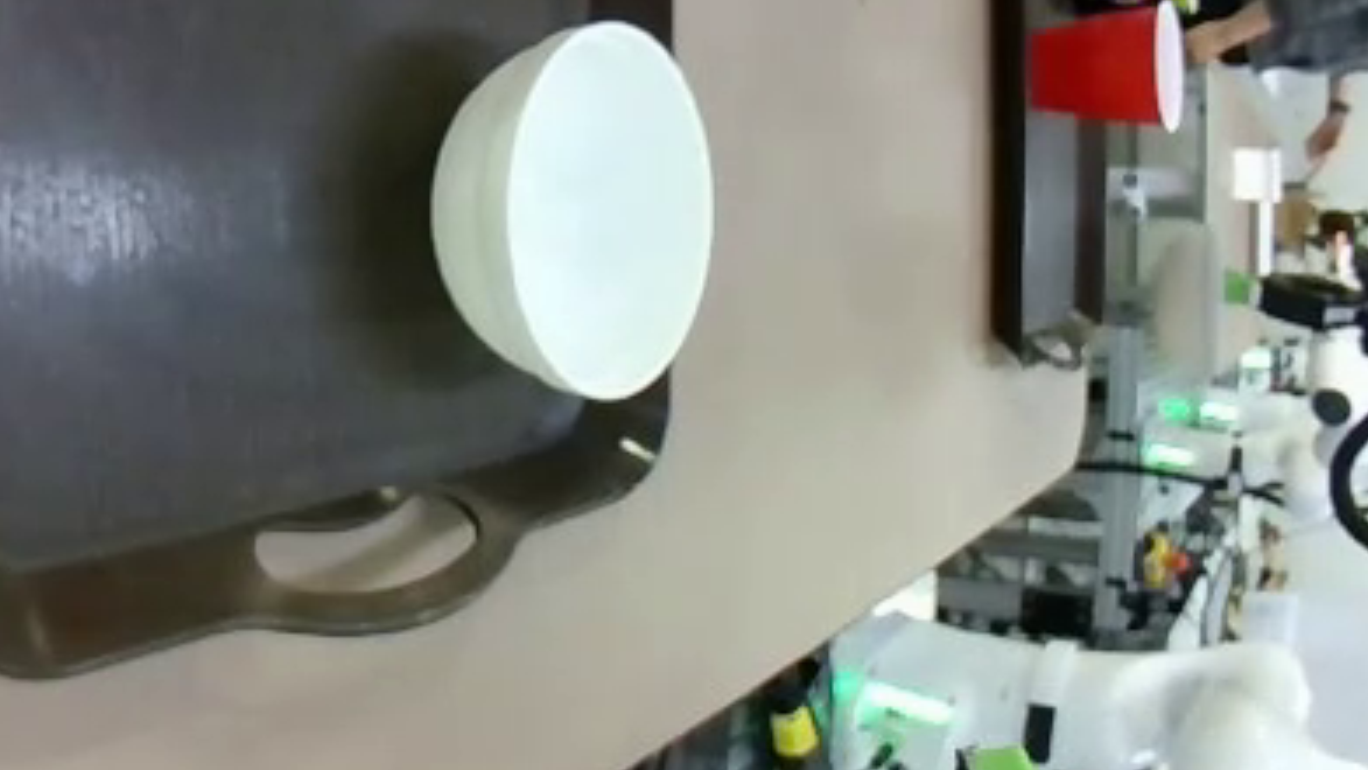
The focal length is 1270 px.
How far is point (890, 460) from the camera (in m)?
0.744
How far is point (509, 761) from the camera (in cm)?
44.2
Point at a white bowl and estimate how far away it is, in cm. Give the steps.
Location: (575, 159)
Opposite edges: (572, 29), (572, 393)
Apparent size = 393 − 29 = 364 px
Real size ≈ 10.3 cm
Depth = focal length × real size ÷ apparent size = 1270 × 10.3 ÷ 364 = 35.9 cm
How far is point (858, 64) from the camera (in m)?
0.673
